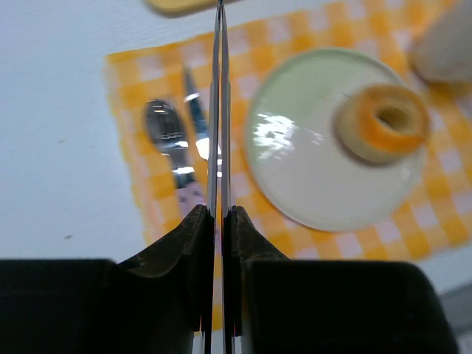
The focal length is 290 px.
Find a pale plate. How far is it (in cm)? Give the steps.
Pixel: (323, 188)
Endpoints: (306, 53), (355, 228)
Span in pixels = √((355 - 306)² + (228 - 53)²) = 182 px
Physical span ≈ 20.8 cm
Depth = focal length · physical span / span in pixels = 290 · 20.8 / 182 = 33.1 cm
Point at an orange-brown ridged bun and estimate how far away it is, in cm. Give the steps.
Pixel: (382, 125)
Endpoints: (344, 143), (422, 102)
Span in pixels = √((422 - 344)² + (143 - 102)²) = 88 px
Physical span ≈ 9.0 cm
Depth = focal length · physical span / span in pixels = 290 · 9.0 / 88 = 29.7 cm
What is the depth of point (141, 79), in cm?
31.9
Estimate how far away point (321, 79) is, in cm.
33.3
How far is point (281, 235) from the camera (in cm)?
32.3
